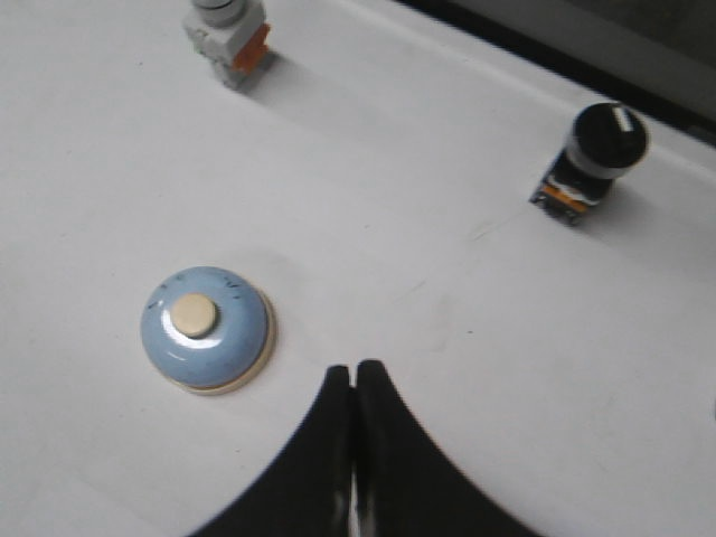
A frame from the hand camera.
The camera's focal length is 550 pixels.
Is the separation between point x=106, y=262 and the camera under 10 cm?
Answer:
No
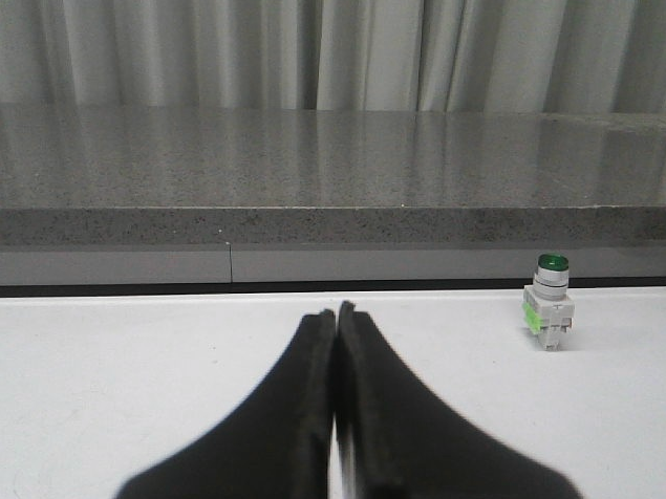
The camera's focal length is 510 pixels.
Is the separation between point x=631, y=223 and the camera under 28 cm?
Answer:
No
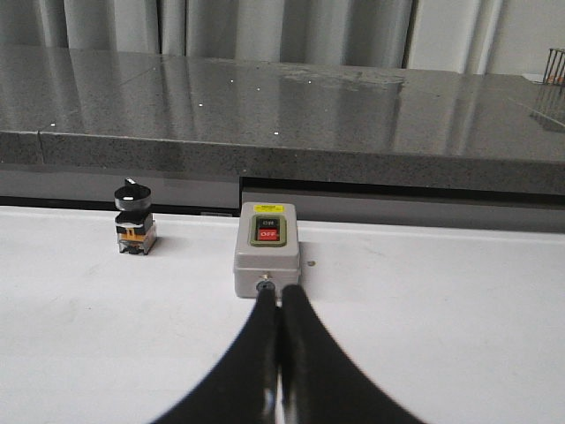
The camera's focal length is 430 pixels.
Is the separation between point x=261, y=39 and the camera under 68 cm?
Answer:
No
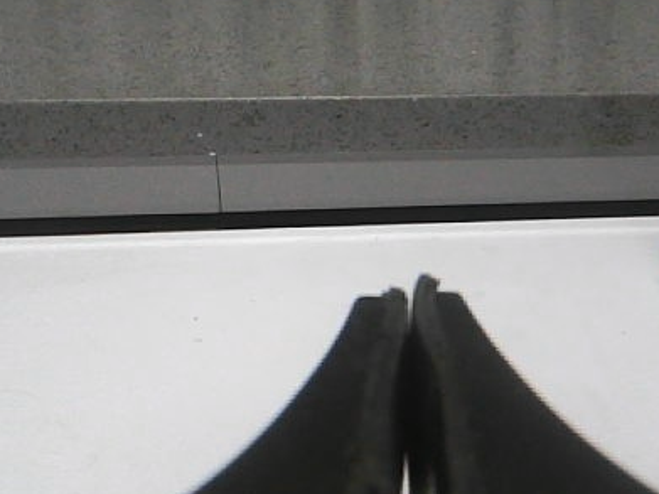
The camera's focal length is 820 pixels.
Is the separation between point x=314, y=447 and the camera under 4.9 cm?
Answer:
No
